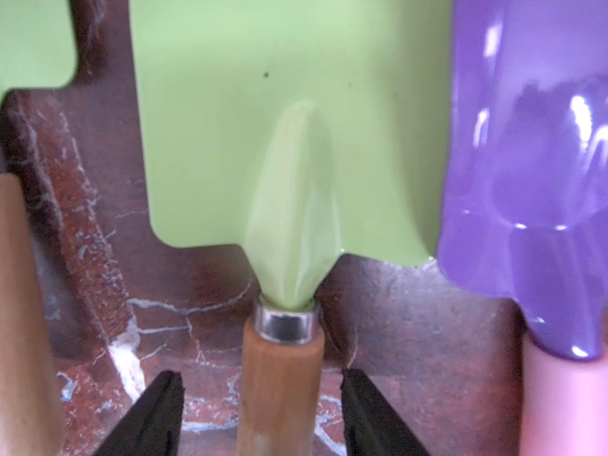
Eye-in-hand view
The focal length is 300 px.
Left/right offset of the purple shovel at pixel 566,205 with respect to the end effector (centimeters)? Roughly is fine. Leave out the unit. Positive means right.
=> 7
